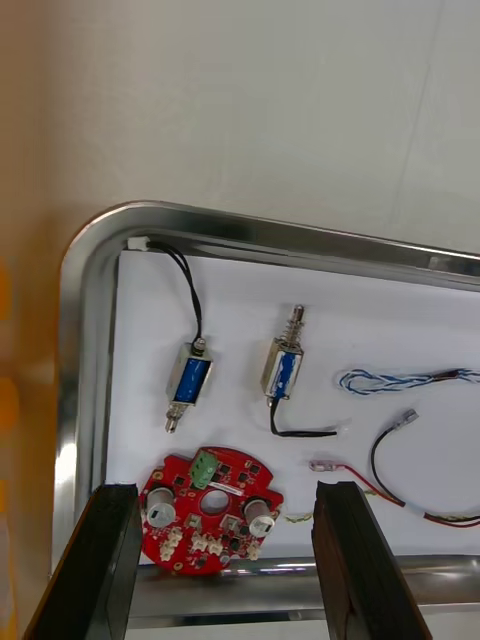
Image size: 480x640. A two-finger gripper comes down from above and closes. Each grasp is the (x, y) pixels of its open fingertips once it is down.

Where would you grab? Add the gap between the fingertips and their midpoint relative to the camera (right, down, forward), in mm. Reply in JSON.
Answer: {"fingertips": [[244, 374], [306, 382]], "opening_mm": 38, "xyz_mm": [26, 39, 225]}

